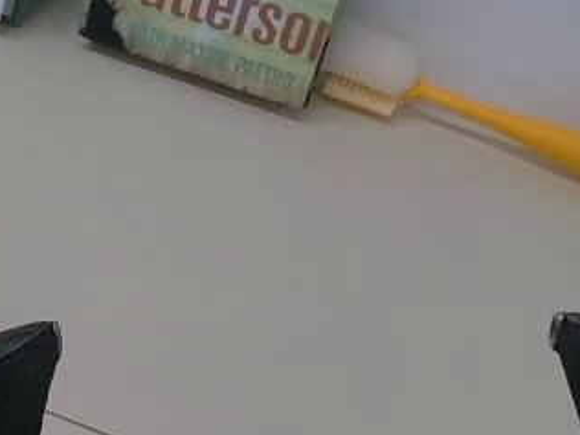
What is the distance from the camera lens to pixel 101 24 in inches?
20.20

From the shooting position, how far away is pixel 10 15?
1.666 ft

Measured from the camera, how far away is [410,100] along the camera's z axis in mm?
577

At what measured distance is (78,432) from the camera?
25.1cm

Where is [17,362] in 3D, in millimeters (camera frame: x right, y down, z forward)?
(-32, 17, 82)

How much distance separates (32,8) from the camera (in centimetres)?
55.6

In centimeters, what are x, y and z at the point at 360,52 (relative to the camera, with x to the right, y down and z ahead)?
(5.2, -12.1, 55.1)

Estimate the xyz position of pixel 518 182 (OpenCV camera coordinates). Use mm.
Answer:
(163, -24, 533)

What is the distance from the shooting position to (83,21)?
515mm

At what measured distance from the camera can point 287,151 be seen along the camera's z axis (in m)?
0.479

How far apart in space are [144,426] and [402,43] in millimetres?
397

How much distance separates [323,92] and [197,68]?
98mm

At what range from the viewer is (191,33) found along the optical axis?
0.510 meters

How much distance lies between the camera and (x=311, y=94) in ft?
1.812

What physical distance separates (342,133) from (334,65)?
0.058m
